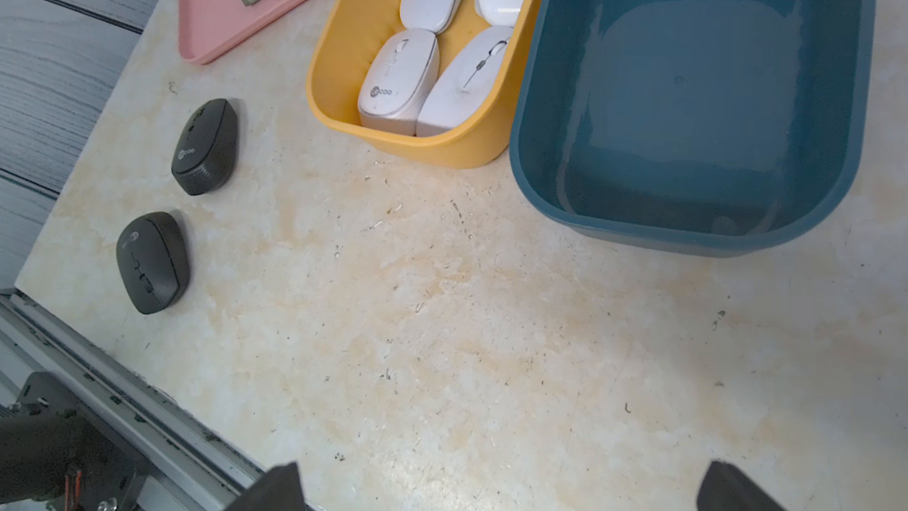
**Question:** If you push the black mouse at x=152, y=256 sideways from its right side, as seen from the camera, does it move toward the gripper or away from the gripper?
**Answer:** away from the gripper

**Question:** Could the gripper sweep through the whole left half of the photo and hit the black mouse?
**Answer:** yes

